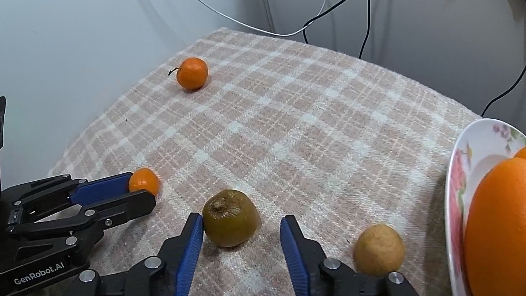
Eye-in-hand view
(1) How wide is the olive-green fruit @ (x=230, y=216), so I know how far to open the claw (mm)? Tell me briefly.
Solution: 31 millimeters
(2) Find the depth of the olive-green fruit @ (x=230, y=216). [mm] Tell me briefly.
Solution: I'd say 115 millimeters.
(3) Any idea how far the olive-green fruit @ (x=230, y=216) is from the small orange fruit @ (x=192, y=72) (mm)? Tell me briefly.
Solution: I'd say 174 millimeters.
(4) depth from camera for the small orange fruit @ (x=192, y=72)
[mm] Tell me briefly.
Solution: Roughly 225 millimeters from the viewpoint.
